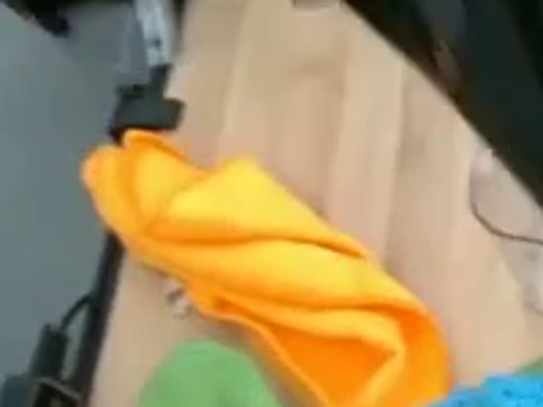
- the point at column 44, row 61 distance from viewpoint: 227.3 centimeters
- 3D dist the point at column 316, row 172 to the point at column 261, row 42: 15.1 centimeters
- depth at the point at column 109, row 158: 64.1 centimeters
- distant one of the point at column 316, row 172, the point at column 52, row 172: the point at column 52, row 172
